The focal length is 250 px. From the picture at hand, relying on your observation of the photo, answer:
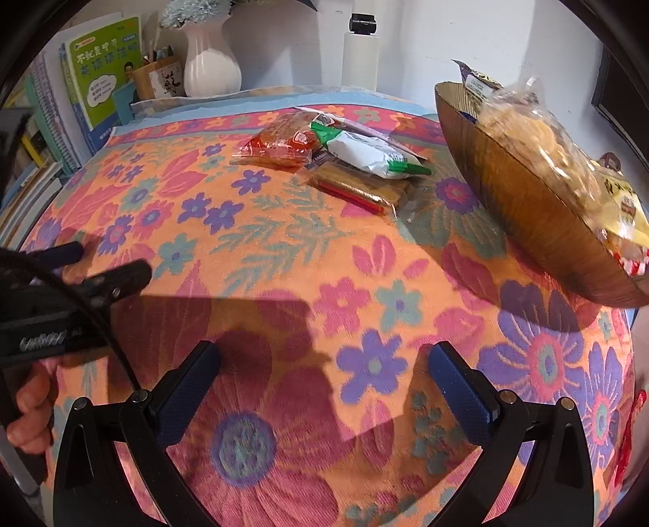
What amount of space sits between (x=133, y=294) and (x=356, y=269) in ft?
0.46

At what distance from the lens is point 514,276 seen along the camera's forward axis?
0.419 ft

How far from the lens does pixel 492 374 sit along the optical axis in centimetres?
9.8

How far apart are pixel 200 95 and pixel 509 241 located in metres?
0.42

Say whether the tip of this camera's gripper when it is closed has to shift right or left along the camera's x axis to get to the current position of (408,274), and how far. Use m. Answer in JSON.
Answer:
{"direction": "right", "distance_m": 0.047}

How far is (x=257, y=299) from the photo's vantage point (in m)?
0.12

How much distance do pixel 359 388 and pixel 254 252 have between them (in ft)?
0.31

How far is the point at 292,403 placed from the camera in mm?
97

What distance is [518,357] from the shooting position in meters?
0.10

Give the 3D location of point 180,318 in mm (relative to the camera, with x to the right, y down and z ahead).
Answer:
(-77, 26, 117)

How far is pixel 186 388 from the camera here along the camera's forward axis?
0.242 feet

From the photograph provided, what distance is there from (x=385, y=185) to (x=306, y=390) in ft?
0.44

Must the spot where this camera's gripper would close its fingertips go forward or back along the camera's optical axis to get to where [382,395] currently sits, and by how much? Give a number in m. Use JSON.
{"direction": "back", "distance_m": 0.030}

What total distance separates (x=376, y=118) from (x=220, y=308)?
22.7cm

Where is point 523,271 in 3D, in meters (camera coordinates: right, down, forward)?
(0.137, 0.000, 0.129)

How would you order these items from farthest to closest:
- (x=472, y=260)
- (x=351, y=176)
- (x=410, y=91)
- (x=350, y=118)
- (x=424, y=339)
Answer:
(x=410, y=91)
(x=350, y=118)
(x=351, y=176)
(x=472, y=260)
(x=424, y=339)

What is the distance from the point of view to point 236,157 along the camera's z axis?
0.668ft

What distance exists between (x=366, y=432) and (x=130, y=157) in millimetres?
377

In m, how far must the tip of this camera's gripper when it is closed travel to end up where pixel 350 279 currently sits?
0.04

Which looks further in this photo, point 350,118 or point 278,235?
point 350,118

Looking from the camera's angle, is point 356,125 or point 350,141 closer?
point 350,141

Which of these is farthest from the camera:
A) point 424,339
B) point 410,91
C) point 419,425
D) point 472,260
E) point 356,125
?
point 410,91

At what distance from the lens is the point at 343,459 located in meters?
0.08

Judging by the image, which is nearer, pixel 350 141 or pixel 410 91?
pixel 350 141

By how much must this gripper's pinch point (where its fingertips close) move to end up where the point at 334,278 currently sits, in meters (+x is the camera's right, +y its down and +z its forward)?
(0.005, -0.032, 0.004)

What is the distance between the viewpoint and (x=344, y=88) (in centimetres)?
26.4

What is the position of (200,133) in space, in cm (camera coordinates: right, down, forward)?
(-14.8, -16.6, 24.3)
